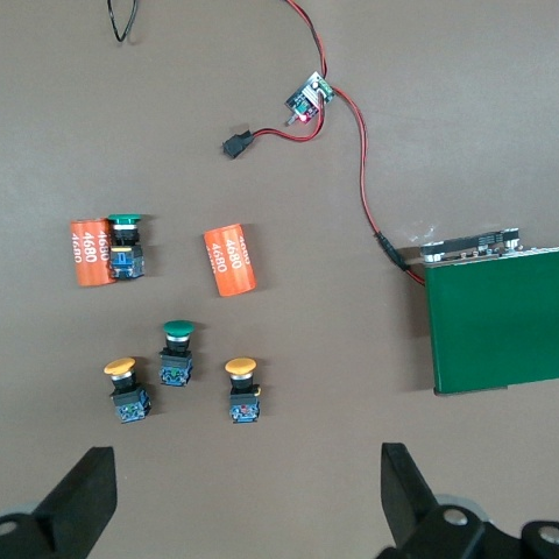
To set a sponge in the opposite half of the image from the green-capped button at x=178, y=328, should the robot put it in the left or right half?
Right
If the gripper moved right, as seen from its wrist camera, would that carry it toward the orange cylinder at x=227, y=255?
No
